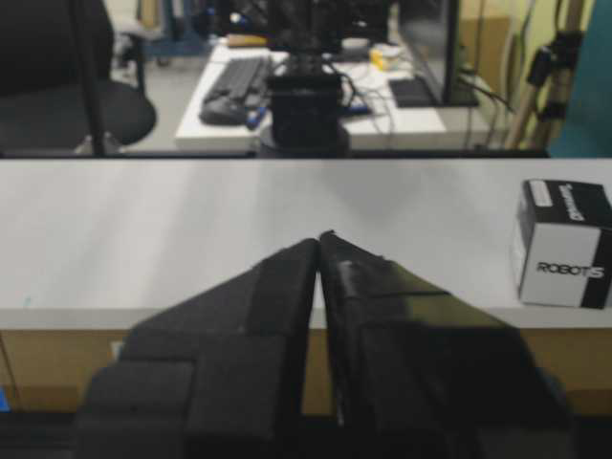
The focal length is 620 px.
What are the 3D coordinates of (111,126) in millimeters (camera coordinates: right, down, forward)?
(-408, -239, 1328)

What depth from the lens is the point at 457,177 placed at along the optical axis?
0.524 m

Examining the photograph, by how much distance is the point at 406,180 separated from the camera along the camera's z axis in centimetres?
52.0

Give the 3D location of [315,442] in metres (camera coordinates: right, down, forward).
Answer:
(0.009, 0.141, 0.429)

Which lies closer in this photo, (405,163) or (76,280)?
(76,280)

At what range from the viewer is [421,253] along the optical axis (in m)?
0.421

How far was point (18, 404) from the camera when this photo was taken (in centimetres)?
45.1

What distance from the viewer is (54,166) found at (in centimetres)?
55.8

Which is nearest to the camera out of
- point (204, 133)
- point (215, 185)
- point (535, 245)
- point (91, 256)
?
point (535, 245)

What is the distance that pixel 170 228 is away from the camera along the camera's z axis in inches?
17.99

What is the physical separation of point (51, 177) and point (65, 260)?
145 millimetres

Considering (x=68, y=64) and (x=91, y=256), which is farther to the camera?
(x=68, y=64)

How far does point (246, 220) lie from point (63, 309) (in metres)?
0.144

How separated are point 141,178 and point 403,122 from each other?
0.748 m

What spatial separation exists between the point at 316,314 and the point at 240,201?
0.490 feet

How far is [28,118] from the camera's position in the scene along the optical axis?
1.339m

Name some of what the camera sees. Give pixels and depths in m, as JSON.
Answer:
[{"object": "carton", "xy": [564, 244], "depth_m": 0.353}]

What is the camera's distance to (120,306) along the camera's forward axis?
0.381 metres
